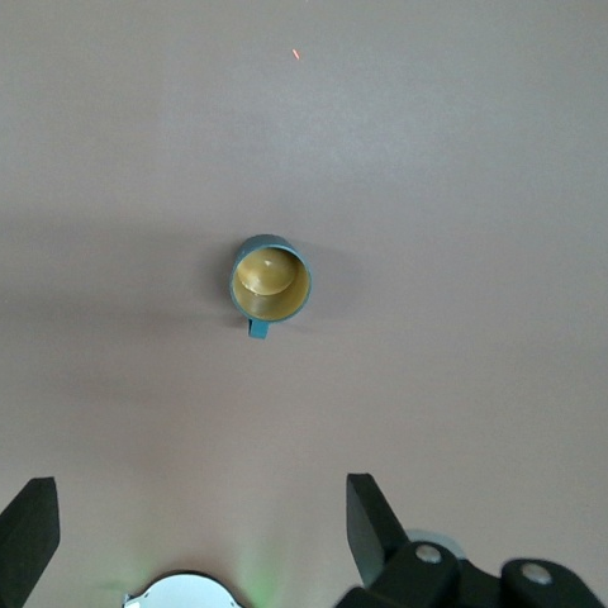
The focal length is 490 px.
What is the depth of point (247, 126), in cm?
54.1
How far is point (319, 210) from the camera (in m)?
0.564
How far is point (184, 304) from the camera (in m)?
0.598
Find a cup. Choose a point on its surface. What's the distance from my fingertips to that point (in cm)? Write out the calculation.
Where the fingertips would meet: pixel (202, 484), depth ≈ 16.4 cm
Cup: pixel (270, 281), depth ≈ 57.5 cm
Forward = object depth - fingertip depth = 57.5 - 16.4 = 41.1 cm
Right of the fingertips ≈ 5.2 cm
Down from the fingertips ≈ -8.8 cm
Straight-line distance = √(forward² + right² + down²) = √(41.1² + 5.2² + (-8.8)²) = 42.4 cm
